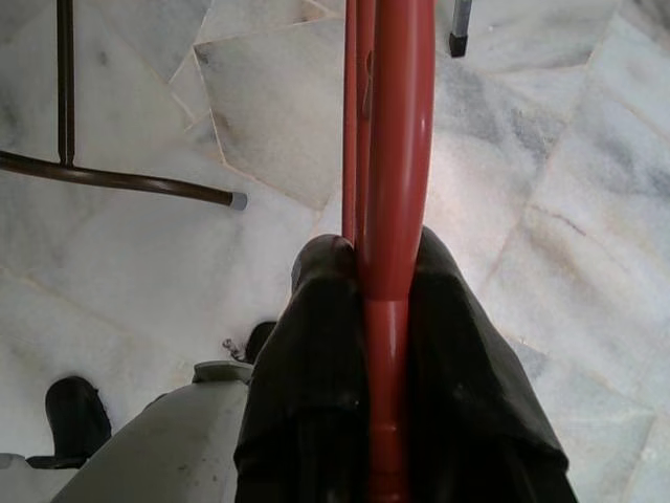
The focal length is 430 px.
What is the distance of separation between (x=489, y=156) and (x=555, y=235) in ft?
0.53

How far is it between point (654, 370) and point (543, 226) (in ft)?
0.91

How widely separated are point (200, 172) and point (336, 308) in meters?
0.63

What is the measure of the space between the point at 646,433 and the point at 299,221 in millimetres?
618

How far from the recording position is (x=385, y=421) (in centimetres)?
6.4

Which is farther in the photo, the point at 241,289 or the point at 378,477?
the point at 241,289

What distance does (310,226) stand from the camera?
644 mm

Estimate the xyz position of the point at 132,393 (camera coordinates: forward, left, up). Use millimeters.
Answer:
(610, 295, -215)

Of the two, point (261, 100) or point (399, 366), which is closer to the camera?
point (399, 366)

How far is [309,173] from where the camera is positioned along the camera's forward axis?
0.65 metres

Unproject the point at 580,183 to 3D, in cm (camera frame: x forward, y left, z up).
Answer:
(67.4, -39.3, 9.9)

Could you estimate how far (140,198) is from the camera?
2.102 ft

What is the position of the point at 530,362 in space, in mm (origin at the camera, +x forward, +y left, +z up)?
(643, -298, -178)

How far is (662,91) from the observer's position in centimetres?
69.7

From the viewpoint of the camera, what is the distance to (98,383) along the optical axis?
0.61m

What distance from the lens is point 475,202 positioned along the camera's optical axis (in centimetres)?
66.2

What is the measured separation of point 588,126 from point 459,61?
0.24m

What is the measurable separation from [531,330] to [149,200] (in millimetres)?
618

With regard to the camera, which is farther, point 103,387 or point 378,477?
point 103,387

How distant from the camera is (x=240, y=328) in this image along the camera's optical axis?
0.62m

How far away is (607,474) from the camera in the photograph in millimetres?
631
